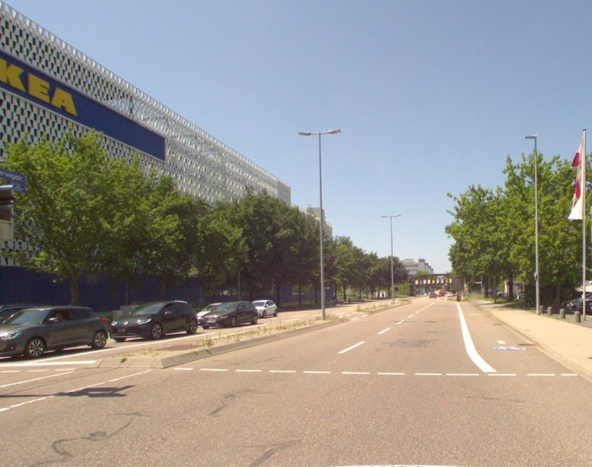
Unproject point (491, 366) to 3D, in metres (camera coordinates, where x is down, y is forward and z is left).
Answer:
(2.67, 8.98, -4.02)

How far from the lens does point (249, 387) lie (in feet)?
25.4

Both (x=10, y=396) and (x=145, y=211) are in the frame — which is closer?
(x=10, y=396)

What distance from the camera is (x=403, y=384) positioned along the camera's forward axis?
7.51 meters

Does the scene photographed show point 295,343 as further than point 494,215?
No

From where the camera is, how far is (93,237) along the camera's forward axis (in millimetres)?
33079

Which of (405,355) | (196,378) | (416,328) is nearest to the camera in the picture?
(196,378)

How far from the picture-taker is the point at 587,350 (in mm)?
10348

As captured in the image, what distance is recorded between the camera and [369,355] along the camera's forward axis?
11.5 m

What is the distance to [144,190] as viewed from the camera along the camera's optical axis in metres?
44.4

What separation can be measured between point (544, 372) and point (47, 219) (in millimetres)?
32840

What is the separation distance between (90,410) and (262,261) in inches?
2137

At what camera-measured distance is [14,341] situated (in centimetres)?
1409

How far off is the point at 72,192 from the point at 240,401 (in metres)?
29.9

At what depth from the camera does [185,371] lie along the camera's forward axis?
980 centimetres

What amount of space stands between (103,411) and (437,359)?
6836 mm

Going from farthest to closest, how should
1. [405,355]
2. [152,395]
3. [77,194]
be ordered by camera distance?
[77,194]
[405,355]
[152,395]

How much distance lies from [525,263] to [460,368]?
833 inches

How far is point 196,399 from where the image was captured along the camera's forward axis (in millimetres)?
7023

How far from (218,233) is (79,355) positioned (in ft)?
103

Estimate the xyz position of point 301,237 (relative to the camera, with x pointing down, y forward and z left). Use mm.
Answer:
(765, 71419, -1352)

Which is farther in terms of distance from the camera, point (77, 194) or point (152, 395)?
point (77, 194)

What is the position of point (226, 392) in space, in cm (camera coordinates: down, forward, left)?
(247, 749, 103)
